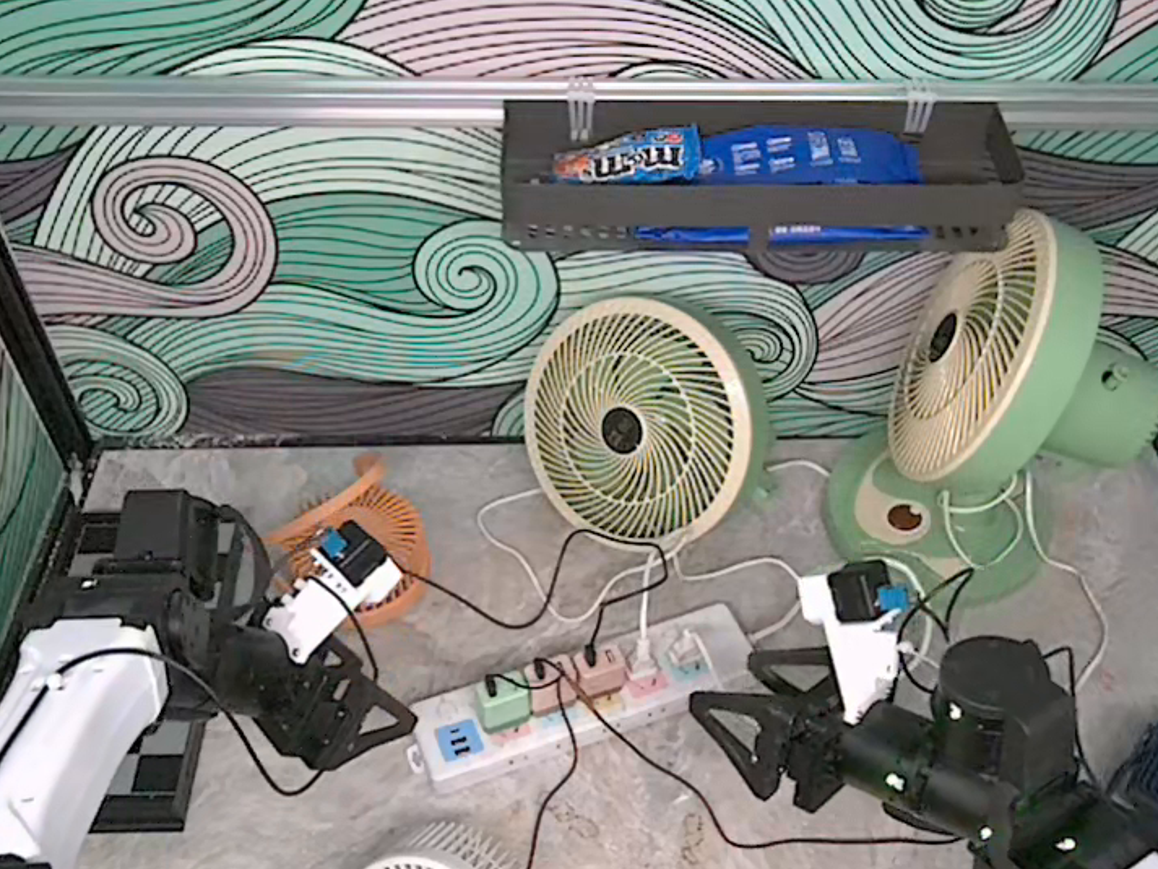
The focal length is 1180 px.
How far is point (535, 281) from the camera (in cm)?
114.1
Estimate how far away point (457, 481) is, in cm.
121.0
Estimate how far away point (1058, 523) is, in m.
1.163
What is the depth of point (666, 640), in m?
1.029
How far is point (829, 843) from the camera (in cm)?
94.5
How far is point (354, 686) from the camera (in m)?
0.767
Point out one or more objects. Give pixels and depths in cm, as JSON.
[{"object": "cream green round fan", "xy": [648, 421], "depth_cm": 105.2}]
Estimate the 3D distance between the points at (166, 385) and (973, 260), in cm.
80.1
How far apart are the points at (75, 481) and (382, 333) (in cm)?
36.9
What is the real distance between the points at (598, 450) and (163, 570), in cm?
47.6
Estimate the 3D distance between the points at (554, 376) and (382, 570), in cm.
38.3
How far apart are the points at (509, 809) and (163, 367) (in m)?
0.592
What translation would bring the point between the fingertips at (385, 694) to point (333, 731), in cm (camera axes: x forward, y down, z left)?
-9.5, 1.1, 1.8
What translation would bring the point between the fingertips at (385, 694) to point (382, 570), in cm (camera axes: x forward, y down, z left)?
-7.6, -9.2, -1.0
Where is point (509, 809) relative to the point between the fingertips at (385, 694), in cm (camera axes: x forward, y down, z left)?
11.2, 10.9, -8.3
